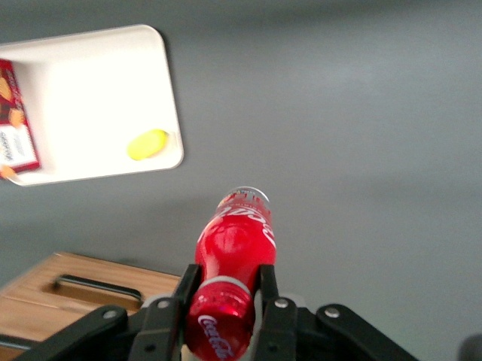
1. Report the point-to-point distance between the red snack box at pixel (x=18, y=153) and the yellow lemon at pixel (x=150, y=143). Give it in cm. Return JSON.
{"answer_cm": 25.5}
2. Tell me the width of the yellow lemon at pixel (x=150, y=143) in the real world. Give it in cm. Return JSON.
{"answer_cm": 4.4}
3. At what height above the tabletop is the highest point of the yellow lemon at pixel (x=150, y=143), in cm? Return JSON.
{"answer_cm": 3.7}
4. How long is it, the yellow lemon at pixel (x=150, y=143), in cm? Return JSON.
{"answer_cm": 8.4}
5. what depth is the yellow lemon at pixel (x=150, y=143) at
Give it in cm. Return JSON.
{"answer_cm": 54.1}
